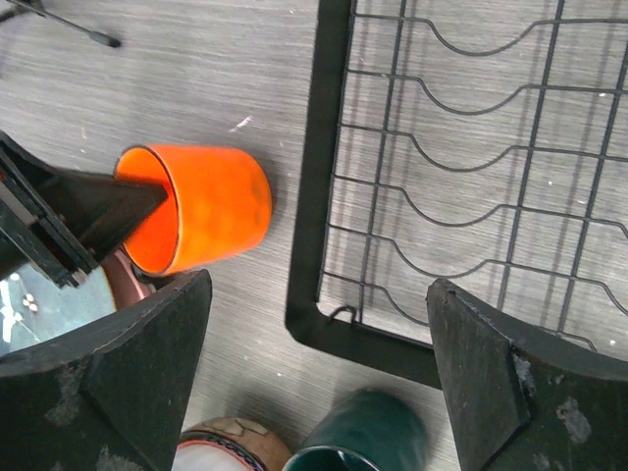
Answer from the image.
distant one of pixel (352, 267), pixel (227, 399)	pixel (227, 399)
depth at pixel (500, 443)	9 centimetres
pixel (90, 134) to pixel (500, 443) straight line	45 centimetres
